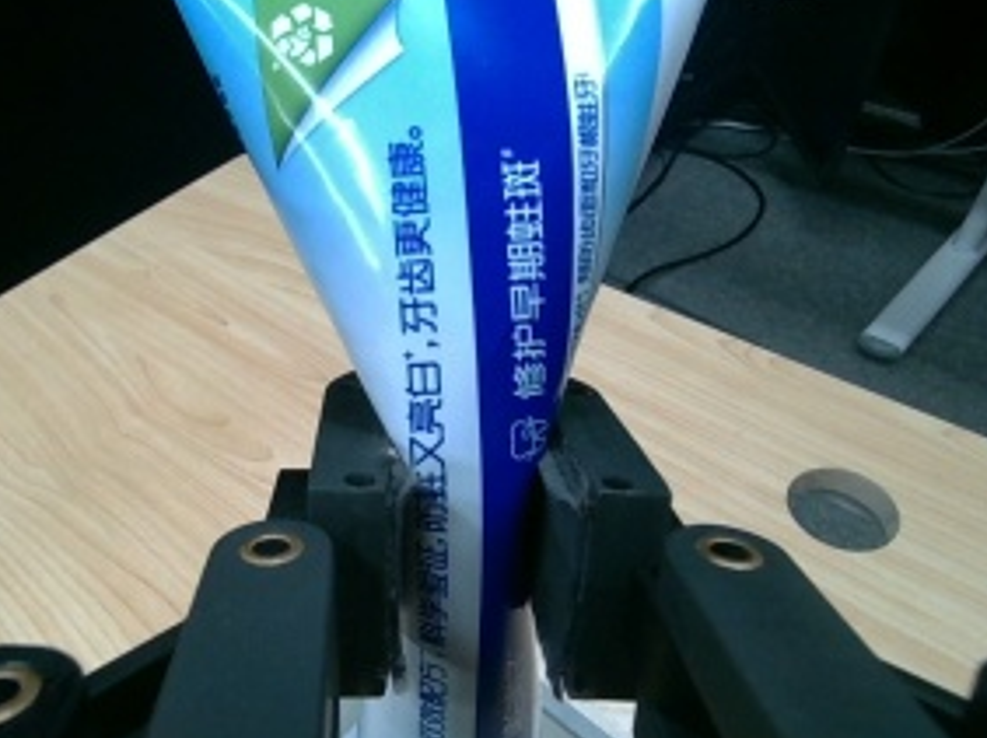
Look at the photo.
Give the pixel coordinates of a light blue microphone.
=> Light blue microphone not visible.
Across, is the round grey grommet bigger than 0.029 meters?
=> Yes.
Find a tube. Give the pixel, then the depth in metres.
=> 477,302, 0.078 meters
